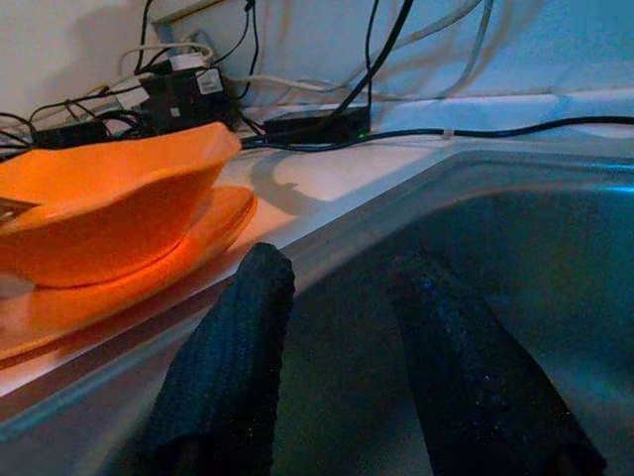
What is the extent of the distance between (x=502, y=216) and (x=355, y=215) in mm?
115

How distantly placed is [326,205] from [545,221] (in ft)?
0.52

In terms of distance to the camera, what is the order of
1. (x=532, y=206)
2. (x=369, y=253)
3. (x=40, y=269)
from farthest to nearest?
(x=532, y=206)
(x=369, y=253)
(x=40, y=269)

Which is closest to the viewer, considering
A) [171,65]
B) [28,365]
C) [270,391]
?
[270,391]

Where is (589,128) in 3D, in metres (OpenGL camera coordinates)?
(0.223, 0.085, -0.324)

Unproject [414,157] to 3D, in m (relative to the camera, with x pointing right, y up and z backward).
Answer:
(0.087, 0.067, -0.355)

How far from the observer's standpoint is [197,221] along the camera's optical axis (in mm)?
268

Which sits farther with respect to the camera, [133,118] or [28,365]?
[133,118]

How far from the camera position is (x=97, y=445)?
0.13 metres

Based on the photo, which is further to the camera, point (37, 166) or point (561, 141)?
point (561, 141)

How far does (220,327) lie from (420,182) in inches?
9.58

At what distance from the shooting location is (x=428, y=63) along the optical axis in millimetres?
400

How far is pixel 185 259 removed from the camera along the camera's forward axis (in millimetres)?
219

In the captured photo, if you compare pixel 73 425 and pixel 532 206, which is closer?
pixel 73 425

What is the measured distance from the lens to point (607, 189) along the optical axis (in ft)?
0.86

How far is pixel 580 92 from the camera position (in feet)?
1.08

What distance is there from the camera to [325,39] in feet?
1.55

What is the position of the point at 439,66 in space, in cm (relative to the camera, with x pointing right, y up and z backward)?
(12.1, 16.4, -39.5)

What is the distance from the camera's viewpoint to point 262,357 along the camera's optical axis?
0.07 metres

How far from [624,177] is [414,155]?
0.504 feet

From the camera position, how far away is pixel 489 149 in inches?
12.95

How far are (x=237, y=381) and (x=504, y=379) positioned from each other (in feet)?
0.14

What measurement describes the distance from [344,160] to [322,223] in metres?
0.15
